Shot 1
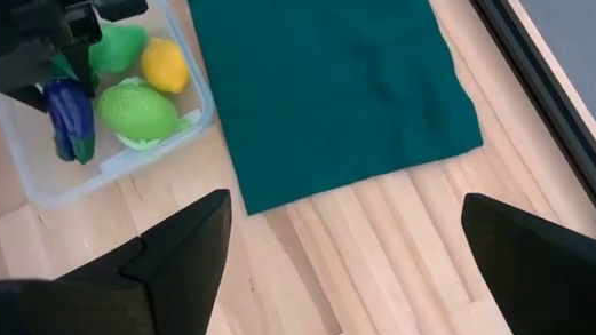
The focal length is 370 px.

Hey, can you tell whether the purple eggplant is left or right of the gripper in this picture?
Left
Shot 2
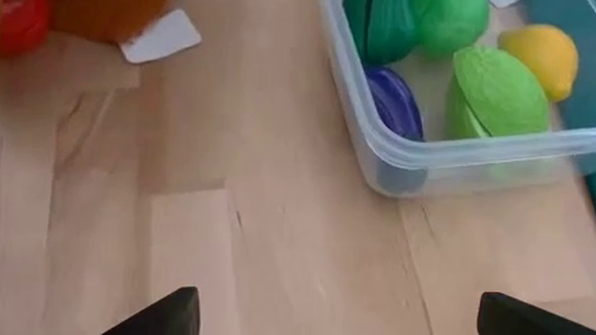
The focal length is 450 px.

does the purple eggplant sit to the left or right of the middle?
Right
